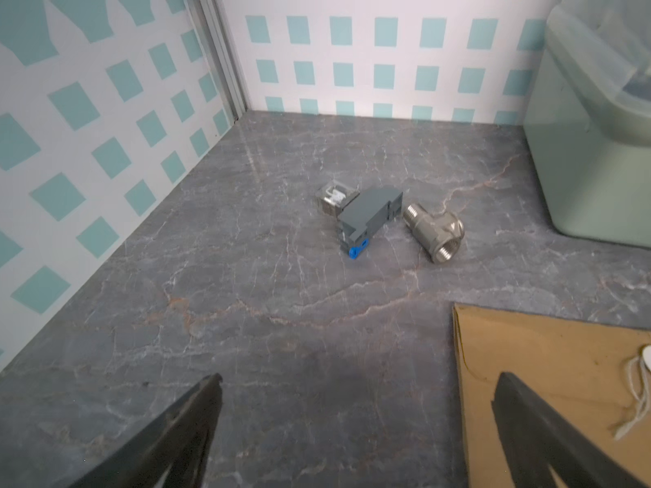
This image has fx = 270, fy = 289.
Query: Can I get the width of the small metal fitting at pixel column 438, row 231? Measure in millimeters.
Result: 37 mm
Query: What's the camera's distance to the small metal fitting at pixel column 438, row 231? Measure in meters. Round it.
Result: 0.22 m
